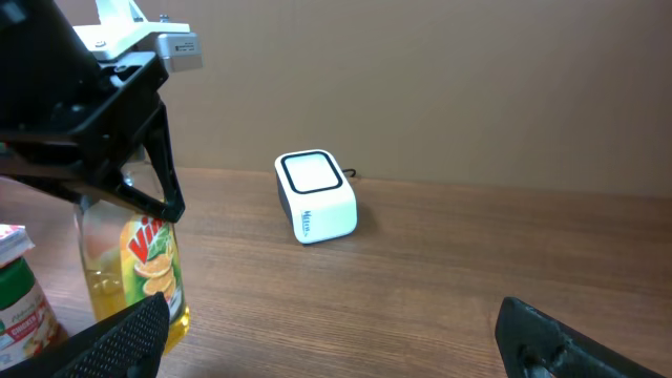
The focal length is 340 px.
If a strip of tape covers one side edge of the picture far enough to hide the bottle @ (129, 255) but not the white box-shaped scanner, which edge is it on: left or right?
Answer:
Left
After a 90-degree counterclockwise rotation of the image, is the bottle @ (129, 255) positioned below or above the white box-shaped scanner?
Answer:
Below
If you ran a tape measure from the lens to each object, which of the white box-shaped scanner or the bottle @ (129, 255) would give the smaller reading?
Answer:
The bottle
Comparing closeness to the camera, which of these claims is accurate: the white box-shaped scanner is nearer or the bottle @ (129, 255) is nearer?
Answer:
The bottle is nearer
